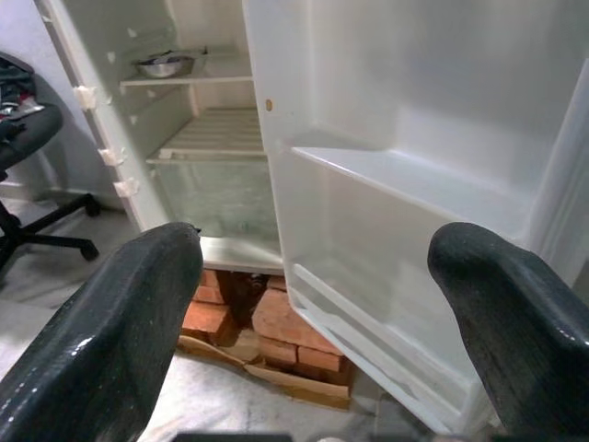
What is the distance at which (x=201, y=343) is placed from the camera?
3.048 ft

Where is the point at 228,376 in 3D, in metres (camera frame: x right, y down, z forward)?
(-0.168, 0.387, 0.923)

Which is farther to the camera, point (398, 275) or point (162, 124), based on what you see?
point (162, 124)

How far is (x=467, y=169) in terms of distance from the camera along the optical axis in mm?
383

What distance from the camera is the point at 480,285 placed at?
8.0 centimetres

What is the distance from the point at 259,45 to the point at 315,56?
0.236 ft

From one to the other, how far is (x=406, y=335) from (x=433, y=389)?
76 millimetres

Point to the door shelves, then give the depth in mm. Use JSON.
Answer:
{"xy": [395, 183], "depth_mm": 404}

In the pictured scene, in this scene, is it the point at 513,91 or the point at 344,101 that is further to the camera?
the point at 344,101

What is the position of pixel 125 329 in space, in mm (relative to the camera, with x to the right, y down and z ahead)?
(-28, 18, 61)

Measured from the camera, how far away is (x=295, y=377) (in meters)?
0.854

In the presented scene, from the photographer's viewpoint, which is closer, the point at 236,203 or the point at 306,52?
the point at 306,52

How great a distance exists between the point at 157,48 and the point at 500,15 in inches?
31.19

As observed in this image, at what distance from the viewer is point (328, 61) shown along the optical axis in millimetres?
453

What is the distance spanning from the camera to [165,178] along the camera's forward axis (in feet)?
2.941

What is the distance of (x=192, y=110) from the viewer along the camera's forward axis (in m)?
1.025

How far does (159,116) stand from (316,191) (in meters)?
0.562

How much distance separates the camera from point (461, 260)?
87 millimetres
